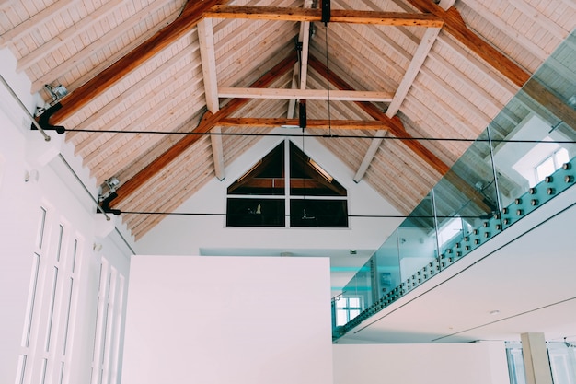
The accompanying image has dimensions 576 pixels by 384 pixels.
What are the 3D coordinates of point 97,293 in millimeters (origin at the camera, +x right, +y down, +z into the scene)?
(-3847, 2039, 12086)

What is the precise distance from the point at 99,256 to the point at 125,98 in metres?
3.94

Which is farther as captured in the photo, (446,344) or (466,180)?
(446,344)

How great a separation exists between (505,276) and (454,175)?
158 centimetres

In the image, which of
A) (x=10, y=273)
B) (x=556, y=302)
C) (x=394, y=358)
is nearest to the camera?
(x=10, y=273)

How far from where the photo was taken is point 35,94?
8.20 meters

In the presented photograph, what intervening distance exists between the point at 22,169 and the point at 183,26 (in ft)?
10.3

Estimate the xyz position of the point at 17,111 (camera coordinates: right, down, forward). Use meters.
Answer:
(-3.43, -1.01, 7.59)

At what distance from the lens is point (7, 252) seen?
7.57 m

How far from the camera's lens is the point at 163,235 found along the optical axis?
16547 millimetres

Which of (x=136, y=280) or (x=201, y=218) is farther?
(x=201, y=218)

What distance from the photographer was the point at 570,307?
10.1 metres

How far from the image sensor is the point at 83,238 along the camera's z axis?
11.1 m

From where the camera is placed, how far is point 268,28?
1209cm

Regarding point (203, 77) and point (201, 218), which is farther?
point (201, 218)

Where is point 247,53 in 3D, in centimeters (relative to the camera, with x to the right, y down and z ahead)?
(-84, -283, 1229)

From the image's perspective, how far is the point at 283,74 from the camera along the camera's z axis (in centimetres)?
1446

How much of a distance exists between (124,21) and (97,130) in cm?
180

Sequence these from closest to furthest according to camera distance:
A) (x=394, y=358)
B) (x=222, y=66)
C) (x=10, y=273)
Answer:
(x=10, y=273)
(x=222, y=66)
(x=394, y=358)

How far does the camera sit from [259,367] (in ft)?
33.6

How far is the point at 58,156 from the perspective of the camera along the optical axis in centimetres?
918

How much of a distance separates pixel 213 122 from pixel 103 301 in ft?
14.6

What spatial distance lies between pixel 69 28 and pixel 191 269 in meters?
4.74
